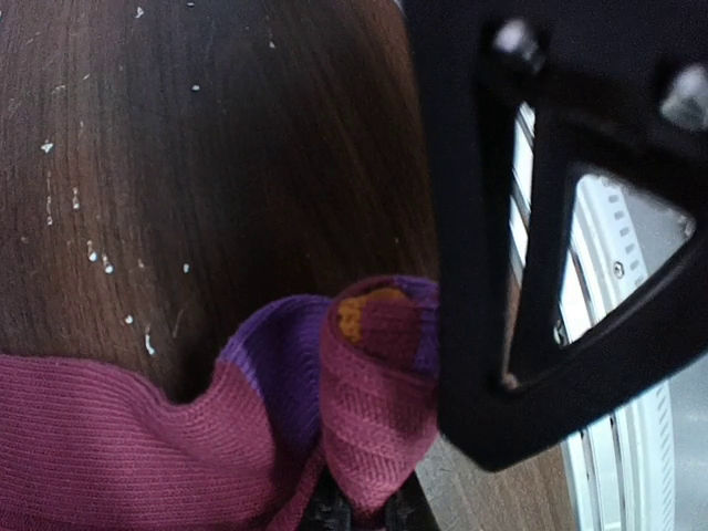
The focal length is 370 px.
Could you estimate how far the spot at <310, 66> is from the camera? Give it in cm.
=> Around 12.4 cm.
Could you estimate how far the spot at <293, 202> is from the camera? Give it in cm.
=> Around 11.2 cm.
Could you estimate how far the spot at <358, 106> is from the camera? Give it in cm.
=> Around 12.9 cm.
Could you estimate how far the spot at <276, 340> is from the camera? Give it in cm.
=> Around 8.9 cm.
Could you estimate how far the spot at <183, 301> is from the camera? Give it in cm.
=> Around 9.3 cm.
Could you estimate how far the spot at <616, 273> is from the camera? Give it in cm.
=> Around 18.2 cm.
